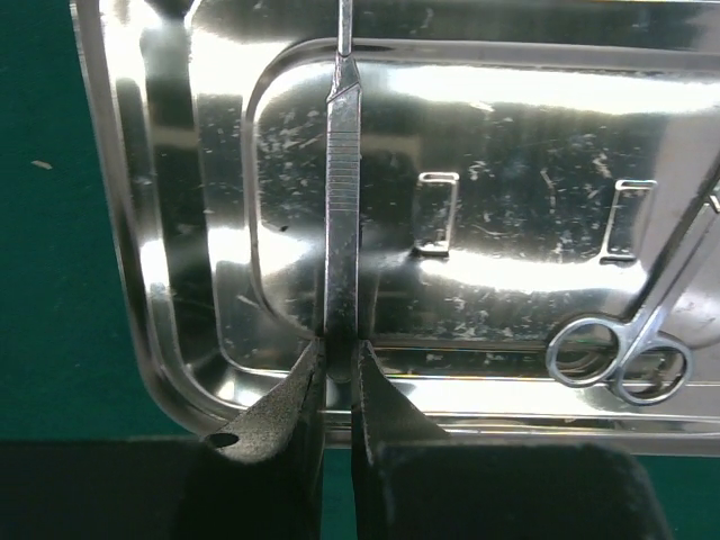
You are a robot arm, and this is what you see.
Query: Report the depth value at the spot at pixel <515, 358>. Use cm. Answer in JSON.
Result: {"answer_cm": 15.0}
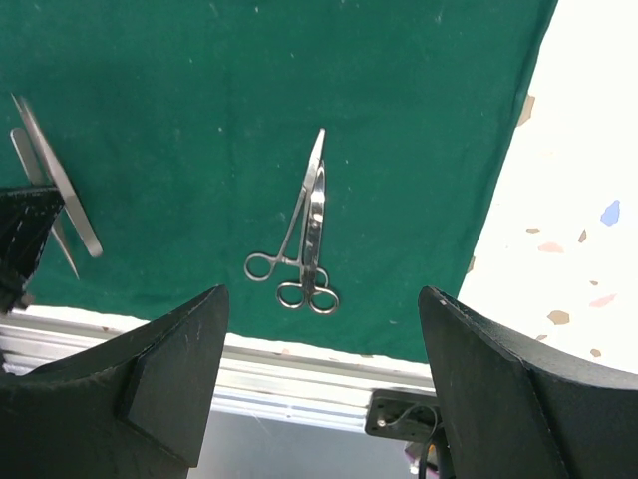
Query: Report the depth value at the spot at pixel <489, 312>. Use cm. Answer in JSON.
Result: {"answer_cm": 32.8}
